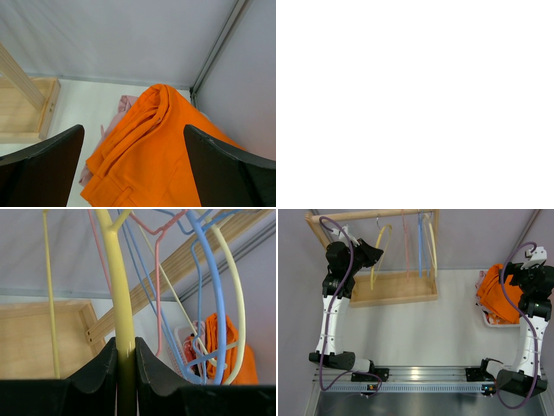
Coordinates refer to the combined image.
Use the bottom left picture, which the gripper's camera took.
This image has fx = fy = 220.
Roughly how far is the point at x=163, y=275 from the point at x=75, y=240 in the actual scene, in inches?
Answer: 10.9 in
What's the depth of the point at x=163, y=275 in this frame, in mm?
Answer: 416 mm
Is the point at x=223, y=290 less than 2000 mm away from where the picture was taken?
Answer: yes
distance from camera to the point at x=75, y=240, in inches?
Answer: 22.0 in
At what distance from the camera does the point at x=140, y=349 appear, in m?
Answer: 0.118 m
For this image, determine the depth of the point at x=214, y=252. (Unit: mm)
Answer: 351 mm
